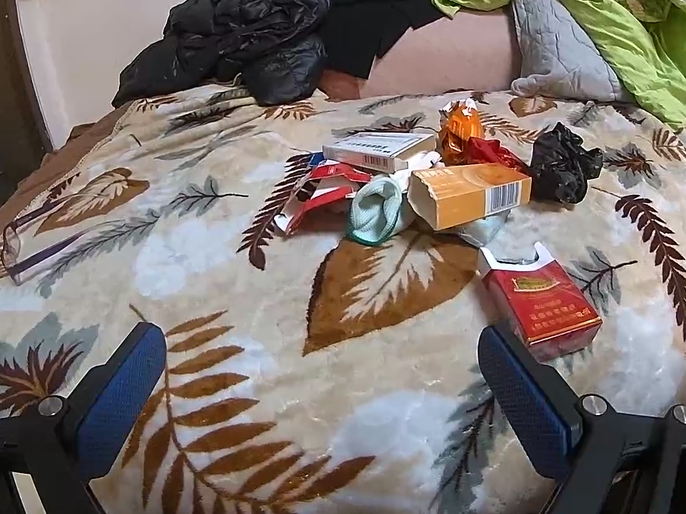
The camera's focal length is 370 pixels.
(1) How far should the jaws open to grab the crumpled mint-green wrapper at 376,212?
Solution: About 5.4 centimetres.
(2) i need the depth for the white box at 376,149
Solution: About 31.0 centimetres.
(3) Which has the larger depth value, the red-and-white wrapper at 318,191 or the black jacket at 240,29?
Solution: The black jacket.
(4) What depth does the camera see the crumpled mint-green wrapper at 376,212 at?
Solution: About 29.9 centimetres.
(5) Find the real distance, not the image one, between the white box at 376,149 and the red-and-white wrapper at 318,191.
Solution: About 6.2 centimetres.
